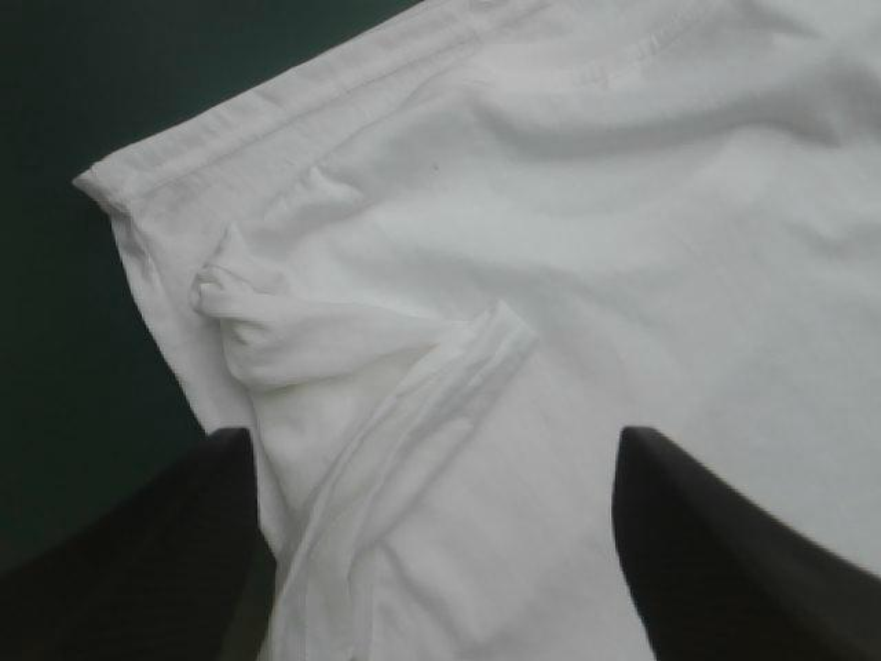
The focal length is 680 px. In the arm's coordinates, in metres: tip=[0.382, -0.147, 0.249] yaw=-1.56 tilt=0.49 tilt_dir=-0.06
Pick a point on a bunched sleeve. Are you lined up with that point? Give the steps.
Bunched sleeve: pixel (344, 344)
Going straight down, the gripper lands at: (426, 423)
Offset right in the image ≈ -0.032 m
Offset up in the image ≈ 0.032 m
Image right, in the arm's axes = (cos(yaw), sin(yaw)) = (cos(-1.56), sin(-1.56)) = (0.011, -1.000)
Image up, in the arm's axes = (-sin(yaw), cos(yaw)) = (1.000, 0.011)
Move = offset right * image right + offset up * image up = -0.032 * (0.011, -1.000) + 0.032 * (1.000, 0.011) = (0.032, 0.032) m
New position = tip + move = (0.382, -0.147) + (0.032, 0.032) = (0.414, -0.115) m
Length of the move = sqrt(0.032^2 + 0.032^2) = 0.045 m
Lined up (within 0.02 m)? 0.045 >= 0.02, so no
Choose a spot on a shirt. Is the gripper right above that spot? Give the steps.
Shirt: pixel (620, 247)
Going straight down, the gripper lands at: (426, 423)
Offset right in the image ≈ 0.087 m
Offset up in the image ≈ 0.072 m
Image right, in the arm's axes = (cos(yaw), sin(yaw)) = (cos(-1.56), sin(-1.56)) = (0.011, -1.000)
Image up, in the arm's axes = (-sin(yaw), cos(yaw)) = (1.000, 0.011)
Move = offset right * image right + offset up * image up = 0.087 * (0.011, -1.000) + 0.072 * (1.000, 0.011) = (0.073, -0.086) m
New position = tip + move = (0.382, -0.147) + (0.073, -0.086) = (0.455, -0.233) m
Length of the move = sqrt(0.073^2 + (-0.086)^2) = 0.113 m
Lined up (within 0.02 m)? 0.113 >= 0.02, so no
